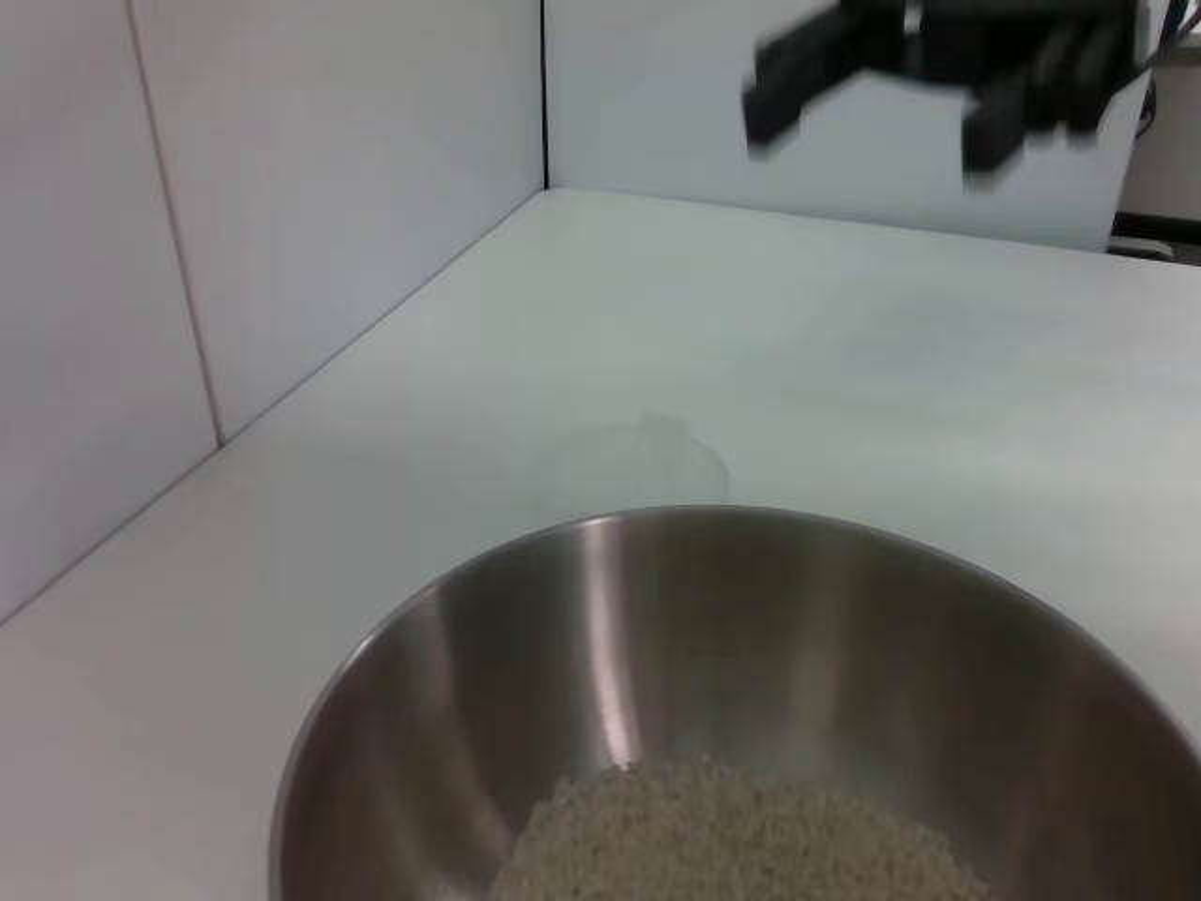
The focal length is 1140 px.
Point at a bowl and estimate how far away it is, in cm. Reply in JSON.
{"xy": [774, 642], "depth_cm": 37.8}
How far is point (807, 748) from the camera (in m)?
0.376
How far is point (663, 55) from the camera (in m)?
0.798
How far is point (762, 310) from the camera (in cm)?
68.4
